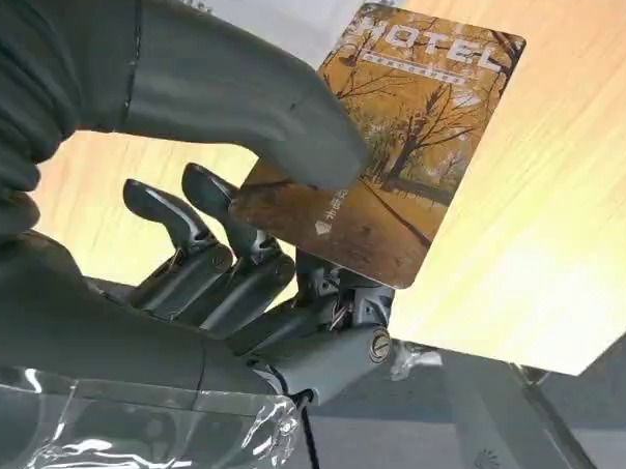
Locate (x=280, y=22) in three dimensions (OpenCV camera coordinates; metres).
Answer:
(-0.014, -0.095, 0.203)

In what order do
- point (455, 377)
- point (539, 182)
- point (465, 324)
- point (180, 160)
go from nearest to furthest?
point (180, 160) < point (539, 182) < point (465, 324) < point (455, 377)

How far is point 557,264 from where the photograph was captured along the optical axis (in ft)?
1.264

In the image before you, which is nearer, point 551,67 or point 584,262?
point 551,67

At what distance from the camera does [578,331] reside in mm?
455

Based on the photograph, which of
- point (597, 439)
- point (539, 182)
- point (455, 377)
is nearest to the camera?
point (539, 182)

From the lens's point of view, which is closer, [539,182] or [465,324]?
[539,182]

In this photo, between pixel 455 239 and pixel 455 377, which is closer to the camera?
pixel 455 239

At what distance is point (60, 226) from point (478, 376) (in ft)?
4.449

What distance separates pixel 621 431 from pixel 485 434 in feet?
6.564

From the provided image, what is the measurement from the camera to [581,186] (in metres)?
0.338

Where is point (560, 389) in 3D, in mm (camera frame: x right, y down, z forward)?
(1216, 766, 2092)

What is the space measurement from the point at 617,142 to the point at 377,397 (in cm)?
159.6

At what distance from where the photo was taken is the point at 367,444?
1.929m

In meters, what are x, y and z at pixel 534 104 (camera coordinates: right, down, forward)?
(0.146, -0.086, 0.286)

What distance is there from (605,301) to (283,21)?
1.390 ft

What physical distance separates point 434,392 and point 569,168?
5.513ft

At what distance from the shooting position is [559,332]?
44.7 cm

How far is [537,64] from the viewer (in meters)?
0.270

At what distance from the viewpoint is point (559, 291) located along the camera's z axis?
1.338ft

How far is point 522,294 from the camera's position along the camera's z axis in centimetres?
39.8

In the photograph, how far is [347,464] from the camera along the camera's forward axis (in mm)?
1992

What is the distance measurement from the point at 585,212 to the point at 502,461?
3.514 feet
